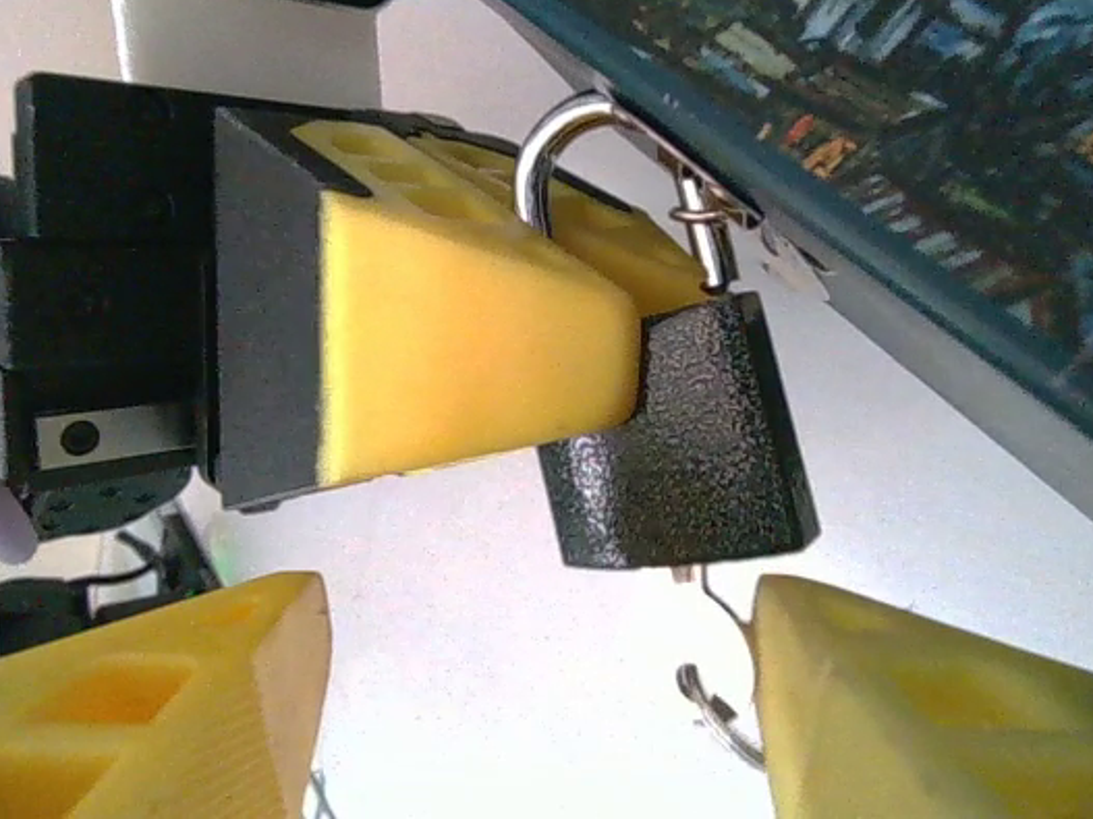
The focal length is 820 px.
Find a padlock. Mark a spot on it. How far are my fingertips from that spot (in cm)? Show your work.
Where the fingertips would meet: pixel (538, 612), depth ≈ 9.4 cm
Padlock: pixel (699, 482), depth ≈ 9.1 cm
Forward = object depth - fingertip depth = 9.1 - 9.4 = -0.3 cm
Right of the fingertips ≈ 1.8 cm
Down from the fingertips ≈ -1.6 cm
Total distance = √(forward² + right² + down²) = √((-0.3)² + 1.8² + (-1.6)²) = 2.4 cm
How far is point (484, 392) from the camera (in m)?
0.093
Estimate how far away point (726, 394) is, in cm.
8.7
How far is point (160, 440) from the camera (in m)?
0.141
